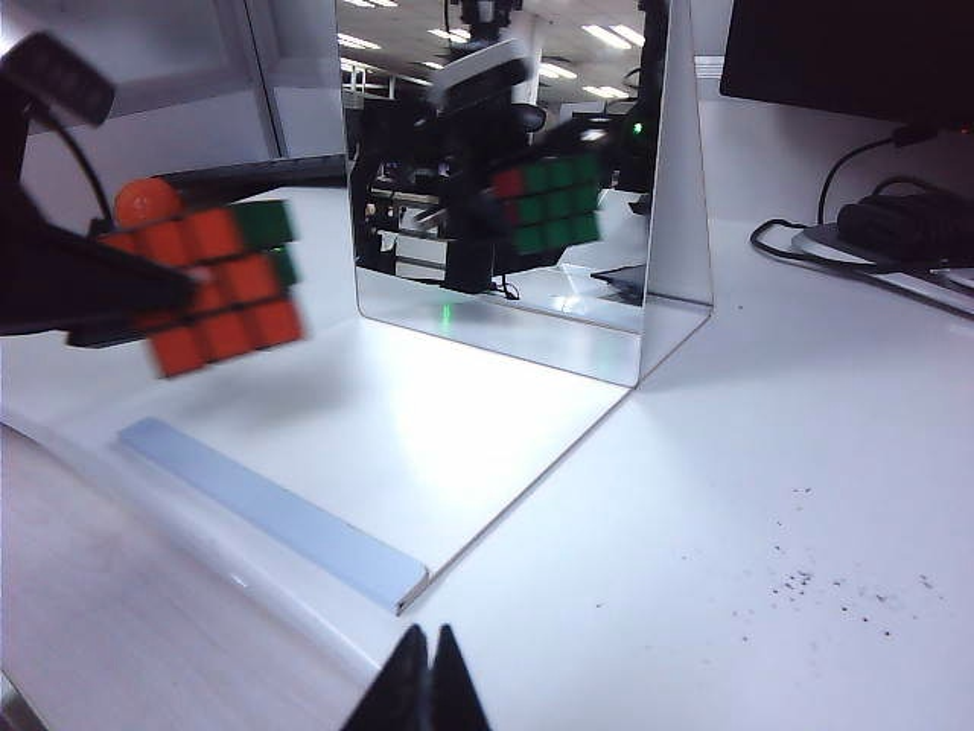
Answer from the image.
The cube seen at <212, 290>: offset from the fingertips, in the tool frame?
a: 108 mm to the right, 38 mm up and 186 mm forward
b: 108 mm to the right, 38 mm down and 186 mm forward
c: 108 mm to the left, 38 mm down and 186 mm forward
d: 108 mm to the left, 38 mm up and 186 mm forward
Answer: c
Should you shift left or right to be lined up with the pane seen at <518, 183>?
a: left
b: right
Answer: b
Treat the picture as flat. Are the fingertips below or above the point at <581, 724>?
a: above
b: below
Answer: a
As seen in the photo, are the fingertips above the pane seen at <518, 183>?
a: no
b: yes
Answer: a
